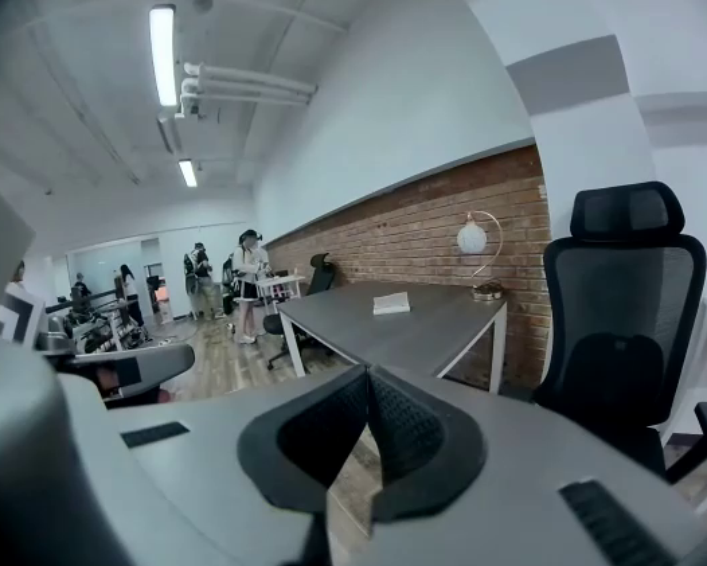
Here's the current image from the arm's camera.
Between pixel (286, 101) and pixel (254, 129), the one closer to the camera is pixel (286, 101).
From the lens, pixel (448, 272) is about 112 centimeters away.
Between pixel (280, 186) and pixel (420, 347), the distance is 313 centimeters.
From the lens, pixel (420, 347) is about 56 centimeters away.
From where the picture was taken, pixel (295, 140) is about 218 centimeters away.
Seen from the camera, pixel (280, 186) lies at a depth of 285 centimeters.
